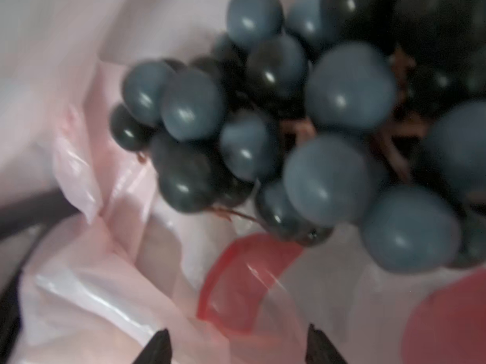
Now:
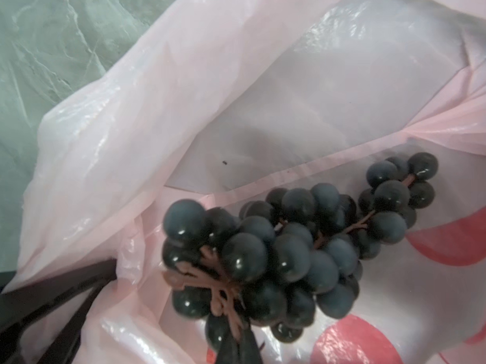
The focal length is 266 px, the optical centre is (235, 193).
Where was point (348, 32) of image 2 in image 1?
out of view
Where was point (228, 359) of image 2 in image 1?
on the gripper
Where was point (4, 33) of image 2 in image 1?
out of view
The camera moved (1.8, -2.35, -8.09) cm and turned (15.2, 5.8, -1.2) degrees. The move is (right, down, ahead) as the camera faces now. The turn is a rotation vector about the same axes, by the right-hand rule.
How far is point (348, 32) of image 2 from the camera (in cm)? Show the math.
Same point in image 1: out of view, so can't triangulate
Depth ≈ 21.6 cm
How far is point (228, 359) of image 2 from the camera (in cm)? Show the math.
Same point in image 1: it moves with the camera, so can't triangulate
Depth ≈ 7.3 cm
